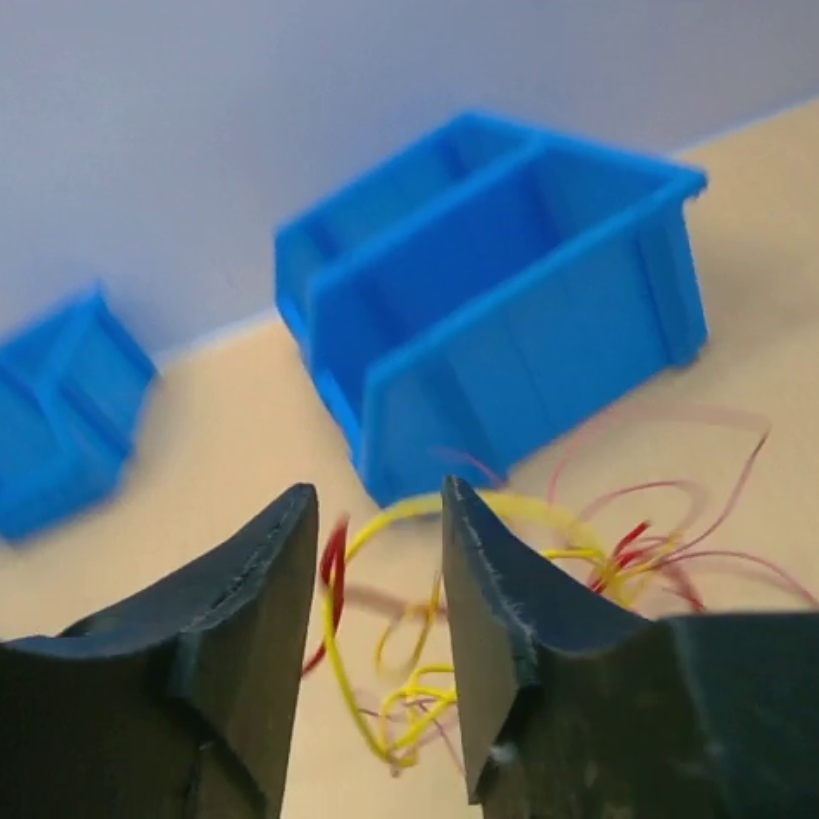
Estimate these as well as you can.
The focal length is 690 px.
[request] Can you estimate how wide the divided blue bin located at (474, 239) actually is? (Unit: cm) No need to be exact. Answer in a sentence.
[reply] Measured across, the divided blue bin located at (474, 239) comes to 26 centimetres.
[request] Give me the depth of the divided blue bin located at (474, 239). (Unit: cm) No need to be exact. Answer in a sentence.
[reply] The z-distance from the camera to the divided blue bin located at (474, 239) is 48 centimetres.
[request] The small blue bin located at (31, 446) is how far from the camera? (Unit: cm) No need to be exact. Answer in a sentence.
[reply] The small blue bin located at (31, 446) is at a depth of 71 centimetres.
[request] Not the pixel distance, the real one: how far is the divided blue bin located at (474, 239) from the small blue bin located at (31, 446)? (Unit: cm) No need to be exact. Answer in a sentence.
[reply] The small blue bin located at (31, 446) lies at a distance from the divided blue bin located at (474, 239) of about 52 centimetres.
